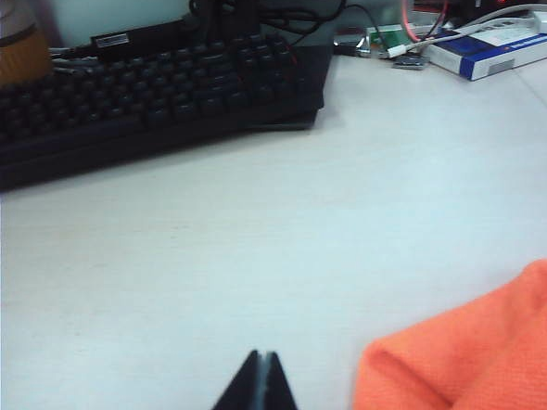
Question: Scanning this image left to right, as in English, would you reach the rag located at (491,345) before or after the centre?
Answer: After.

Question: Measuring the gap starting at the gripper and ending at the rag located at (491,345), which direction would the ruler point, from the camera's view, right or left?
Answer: Right.

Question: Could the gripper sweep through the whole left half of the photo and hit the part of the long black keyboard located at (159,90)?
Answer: Yes.

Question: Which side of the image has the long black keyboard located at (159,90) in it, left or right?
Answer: Left.

